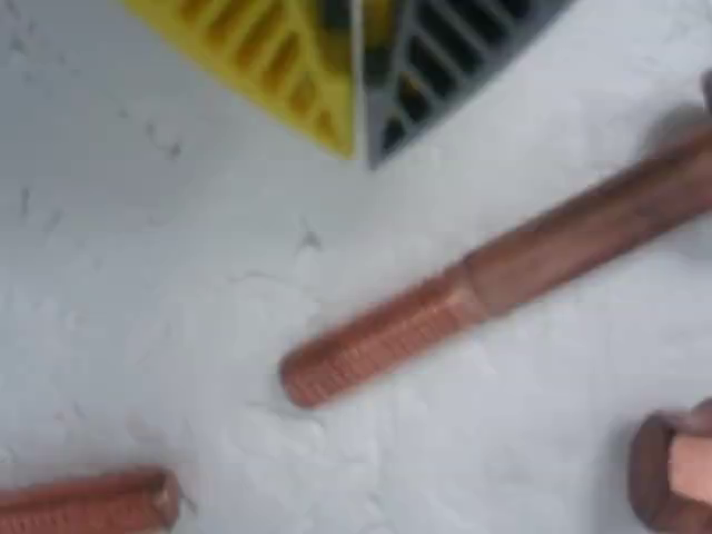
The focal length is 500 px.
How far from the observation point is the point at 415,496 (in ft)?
0.461

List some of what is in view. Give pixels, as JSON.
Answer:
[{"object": "bolt", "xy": [491, 278]}]

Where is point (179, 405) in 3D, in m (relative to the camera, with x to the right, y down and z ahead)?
(-0.047, 0.041, 0.144)

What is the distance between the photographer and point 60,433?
143 mm

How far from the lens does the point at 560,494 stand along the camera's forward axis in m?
0.141

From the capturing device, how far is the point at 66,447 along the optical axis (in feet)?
0.468

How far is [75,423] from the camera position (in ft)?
0.471

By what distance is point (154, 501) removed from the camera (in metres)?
0.131

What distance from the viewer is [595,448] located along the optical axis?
0.469ft

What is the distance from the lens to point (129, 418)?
0.144 m

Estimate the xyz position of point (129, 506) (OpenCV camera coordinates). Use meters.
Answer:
(-0.055, 0.064, 0.131)
